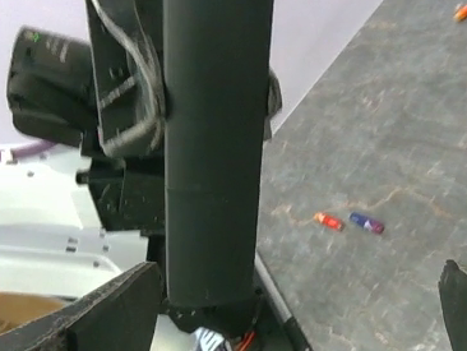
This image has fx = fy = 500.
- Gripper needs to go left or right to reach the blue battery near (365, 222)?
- Right
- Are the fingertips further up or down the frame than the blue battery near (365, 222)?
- Down
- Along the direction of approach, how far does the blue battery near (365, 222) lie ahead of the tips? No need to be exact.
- 9 in
